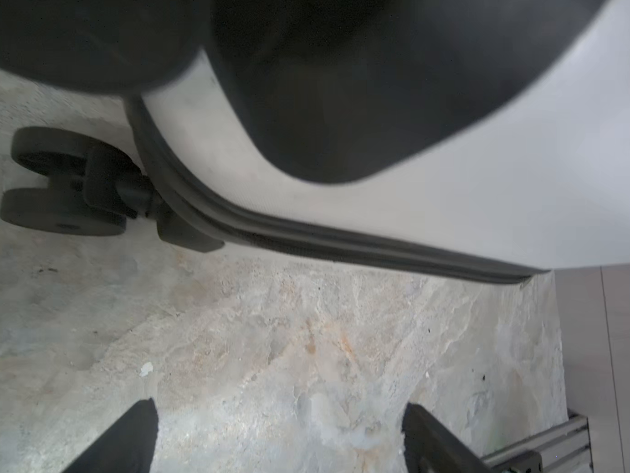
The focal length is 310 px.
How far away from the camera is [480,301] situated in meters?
0.464

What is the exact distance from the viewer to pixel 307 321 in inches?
10.96

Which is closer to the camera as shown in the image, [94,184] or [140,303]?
[94,184]

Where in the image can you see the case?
(566, 162)

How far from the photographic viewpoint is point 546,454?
534 millimetres

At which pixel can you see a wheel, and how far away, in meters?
(65, 186), 0.142 meters

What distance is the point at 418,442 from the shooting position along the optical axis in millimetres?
85

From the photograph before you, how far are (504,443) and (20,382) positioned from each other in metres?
0.566

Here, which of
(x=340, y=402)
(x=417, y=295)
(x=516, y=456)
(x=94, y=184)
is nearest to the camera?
(x=94, y=184)

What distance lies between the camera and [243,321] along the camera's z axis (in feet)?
0.785

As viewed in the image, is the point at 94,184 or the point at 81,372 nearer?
the point at 94,184

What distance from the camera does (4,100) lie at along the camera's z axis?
0.533 ft

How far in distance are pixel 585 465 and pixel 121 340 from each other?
83.0 centimetres

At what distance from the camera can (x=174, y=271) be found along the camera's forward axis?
212 millimetres

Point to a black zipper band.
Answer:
(329,241)

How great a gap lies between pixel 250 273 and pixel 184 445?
0.122 m

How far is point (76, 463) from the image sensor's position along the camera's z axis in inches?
2.37

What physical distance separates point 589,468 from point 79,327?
87.8 centimetres

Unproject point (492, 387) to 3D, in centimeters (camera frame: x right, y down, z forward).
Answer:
(24.2, 19.7, 45.6)

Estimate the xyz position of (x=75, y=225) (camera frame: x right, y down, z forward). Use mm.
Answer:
(-127, -6, 149)
